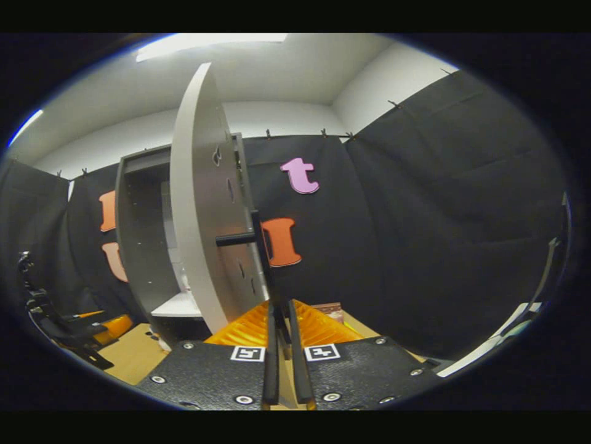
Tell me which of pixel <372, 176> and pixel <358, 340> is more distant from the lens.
pixel <372, 176>
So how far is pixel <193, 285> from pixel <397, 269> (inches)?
38.6
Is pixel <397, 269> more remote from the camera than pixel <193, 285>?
yes
